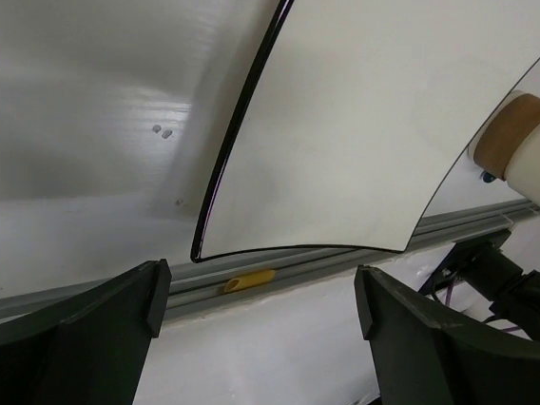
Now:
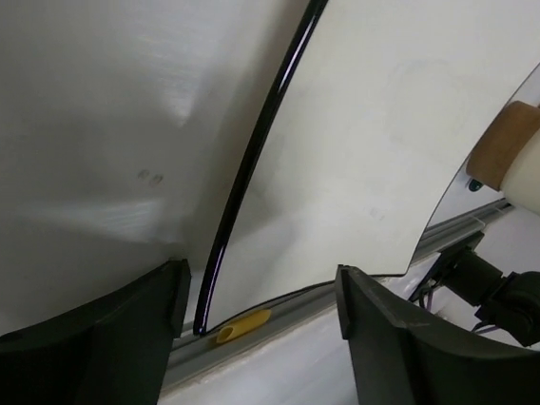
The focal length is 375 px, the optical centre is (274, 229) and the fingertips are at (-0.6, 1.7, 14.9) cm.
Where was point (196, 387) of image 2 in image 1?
[200, 321]
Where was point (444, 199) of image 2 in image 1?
[446, 184]
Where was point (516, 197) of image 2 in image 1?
[518, 185]
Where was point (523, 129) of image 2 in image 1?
[527, 120]
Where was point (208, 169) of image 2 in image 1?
[210, 128]
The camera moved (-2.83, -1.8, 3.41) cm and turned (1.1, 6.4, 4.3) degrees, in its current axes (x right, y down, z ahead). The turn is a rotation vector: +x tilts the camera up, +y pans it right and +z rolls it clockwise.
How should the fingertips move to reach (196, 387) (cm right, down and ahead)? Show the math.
In image 1: (200, 321)
Lens distortion: small
With the camera's turn undone = (200, 321) rotated by (-1.1, -6.4, -4.3) degrees = (163, 338)
Shift in y = 338 - 387 = -49 px
Pixels from centre = 338 - 229 = 109 px
Depth = (focal length * move down - pixels from centre * move ahead) / shift = (375 * (-1.8) - 109 * 3.41) / (-49) = (-675 - 371.69) / (-49) = -1046.69 / (-49) = 21.4 cm
Right of the camera = (x - centre x) * depth / focal length = (196 - 274) * 21.4 / 375 = -4.5 cm
Down from the camera = (y - centre y) * depth / focal length = (387 - 229) * 21.4 / 375 = 9.0 cm
From the fingertips = (right, down, depth) - fingertips = (-4.5, 9.0, 21.4) - (-0.6, 1.7, 14.9) = (-3.9, 7.3, 6.5) cm
Would the fingertips close on that exact spot? no
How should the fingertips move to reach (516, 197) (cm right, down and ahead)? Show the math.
In image 1: (518, 185)
Lens distortion: small
With the camera's turn undone = (518, 185) rotated by (-1.1, -6.4, -4.3) degrees = (458, 179)
Shift in x = 458 - 516 = -58 px
Pixels from centre = 458 - 274 = 184 px
Depth = (focal length * move right - pixels from centre * move ahead) / shift = (375 * (-2.83) - 184 * 3.41) / (-58) = (-1061.25 - 627.44) / (-58) = -1688.69 / (-58) = 29.1 cm
Right of the camera ~ 19.0 cm
Down from the camera ~ -2.6 cm
From the fingertips = (right, down, depth) - fingertips = (19.0, -2.6, 29.1) - (-0.6, 1.7, 14.9) = (19.6, -4.3, 14.2) cm
Would the fingertips close on that exact spot? no
